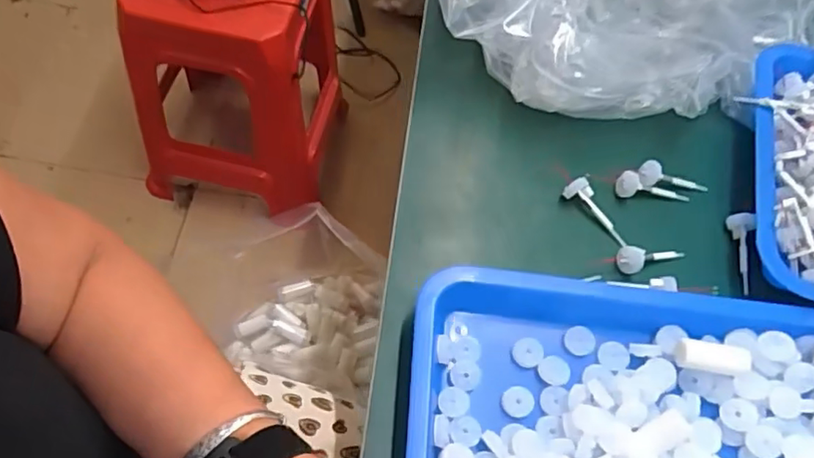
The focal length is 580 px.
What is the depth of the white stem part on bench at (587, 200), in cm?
45.9
